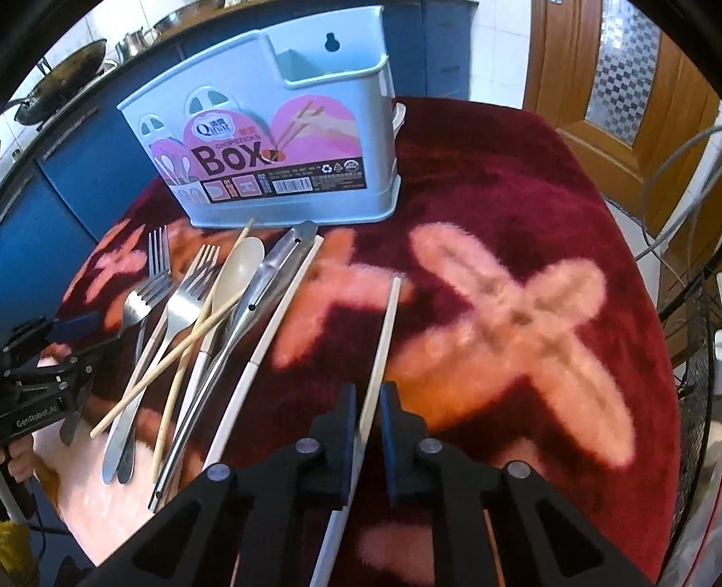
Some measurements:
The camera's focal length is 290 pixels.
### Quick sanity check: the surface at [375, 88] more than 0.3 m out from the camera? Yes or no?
No

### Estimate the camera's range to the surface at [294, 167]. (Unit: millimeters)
Roughly 167 mm

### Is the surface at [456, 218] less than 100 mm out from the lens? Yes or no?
No

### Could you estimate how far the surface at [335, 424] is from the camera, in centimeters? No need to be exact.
Roughly 9 cm

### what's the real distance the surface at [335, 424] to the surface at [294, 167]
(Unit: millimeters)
Roughly 148 mm

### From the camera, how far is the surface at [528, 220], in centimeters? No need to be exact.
Roughly 18 cm

